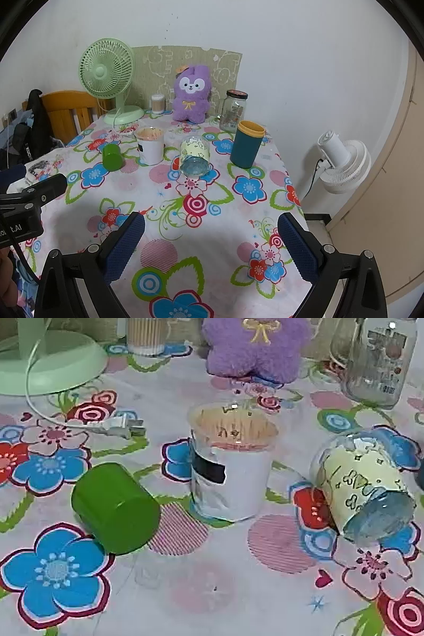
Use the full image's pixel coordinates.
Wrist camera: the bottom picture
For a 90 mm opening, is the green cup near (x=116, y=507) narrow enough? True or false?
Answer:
true
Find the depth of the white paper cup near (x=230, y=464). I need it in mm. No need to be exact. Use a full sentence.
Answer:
Relative to the camera, the white paper cup near (x=230, y=464) sits at a depth of 342 mm.
